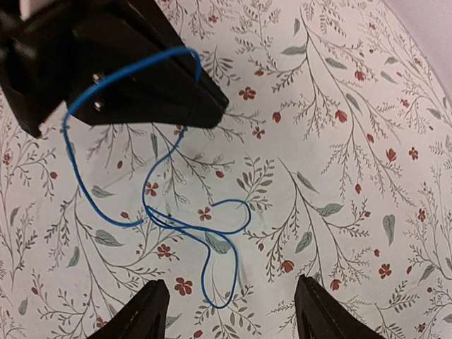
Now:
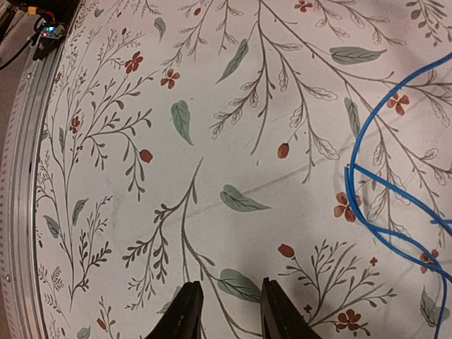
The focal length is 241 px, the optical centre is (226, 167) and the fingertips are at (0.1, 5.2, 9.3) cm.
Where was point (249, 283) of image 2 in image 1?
[109, 236]
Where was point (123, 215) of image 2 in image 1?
[42, 211]
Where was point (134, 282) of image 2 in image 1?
[52, 251]
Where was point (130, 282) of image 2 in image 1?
[49, 252]
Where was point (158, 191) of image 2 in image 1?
[61, 194]
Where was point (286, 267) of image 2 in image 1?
[125, 223]
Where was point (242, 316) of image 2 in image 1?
[109, 256]
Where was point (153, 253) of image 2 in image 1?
[61, 230]
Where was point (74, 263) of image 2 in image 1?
[13, 252]
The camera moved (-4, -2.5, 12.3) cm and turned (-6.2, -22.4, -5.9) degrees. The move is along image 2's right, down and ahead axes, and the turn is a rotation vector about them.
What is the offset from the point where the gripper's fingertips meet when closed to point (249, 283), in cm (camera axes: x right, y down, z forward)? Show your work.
Match in image 1: (109, 236)
Lens distortion: large, but it mostly cancels out here
With the camera's turn undone = (109, 236) rotated by (6.2, 22.4, 5.9) degrees = (208, 197)
Parallax in y = 197 - 283 = -86 px
Pixels from centre = 197 - 167 = 30 px
Depth = (focal length × move down - pixels from centre × move ahead) / parallax = (241 × (-2.5) - 30 × 12.3) / (-86) = (-602.5 - 369) / (-86) = -971.5 / (-86) = 11.3 cm
Right of the camera ≈ 1.1 cm
Down from the camera ≈ 5.9 cm
From the fingertips = (right, down, depth) - fingertips = (1.1, 5.9, 11.3) - (0.1, 5.2, 9.3) = (1.0, 0.7, 2.0) cm
Between the fingers? maybe
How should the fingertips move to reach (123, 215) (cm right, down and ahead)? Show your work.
Match in image 1: (42, 211)
Lens distortion: too large to triangulate
Depth ≈ 14.5 cm
Right of the camera ≈ -6.7 cm
Down from the camera ≈ 3.1 cm
From the fingertips = (right, down, depth) - fingertips = (-6.7, 3.1, 14.5) - (0.1, 5.2, 9.3) = (-6.8, -2.1, 5.2) cm
Between the fingers? no
